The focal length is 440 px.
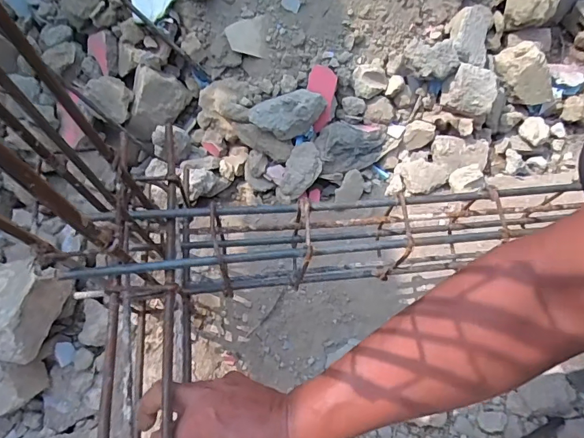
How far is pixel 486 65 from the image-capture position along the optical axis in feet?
2.68

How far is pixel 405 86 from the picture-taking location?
776 mm

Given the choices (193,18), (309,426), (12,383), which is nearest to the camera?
(309,426)

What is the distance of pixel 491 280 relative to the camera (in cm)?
31.7

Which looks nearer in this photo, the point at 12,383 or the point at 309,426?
the point at 309,426

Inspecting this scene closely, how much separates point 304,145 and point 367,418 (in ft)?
1.63

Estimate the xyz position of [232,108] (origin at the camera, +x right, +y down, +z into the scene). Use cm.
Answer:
(-10.3, -19.2, 75.3)

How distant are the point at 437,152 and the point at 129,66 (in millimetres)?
568

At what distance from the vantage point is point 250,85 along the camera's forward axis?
0.76 metres

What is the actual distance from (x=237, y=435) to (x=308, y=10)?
66.3cm

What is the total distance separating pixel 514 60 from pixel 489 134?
13.7 cm

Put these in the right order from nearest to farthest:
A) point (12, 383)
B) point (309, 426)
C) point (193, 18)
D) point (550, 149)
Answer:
point (309, 426), point (12, 383), point (193, 18), point (550, 149)

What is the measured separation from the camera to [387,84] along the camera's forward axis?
77.0 centimetres

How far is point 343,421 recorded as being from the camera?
36.0 centimetres

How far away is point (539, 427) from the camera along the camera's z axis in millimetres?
599

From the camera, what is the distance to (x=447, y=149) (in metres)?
0.79

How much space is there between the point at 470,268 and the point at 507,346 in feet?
0.20

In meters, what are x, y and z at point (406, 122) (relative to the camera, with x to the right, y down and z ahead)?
(0.210, -0.176, 0.797)

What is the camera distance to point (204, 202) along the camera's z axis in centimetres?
76.3

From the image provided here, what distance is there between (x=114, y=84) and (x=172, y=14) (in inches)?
6.03

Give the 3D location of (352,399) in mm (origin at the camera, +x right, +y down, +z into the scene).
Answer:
(50, 148, 361)

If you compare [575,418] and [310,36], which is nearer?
[575,418]

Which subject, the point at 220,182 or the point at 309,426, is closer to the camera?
the point at 309,426
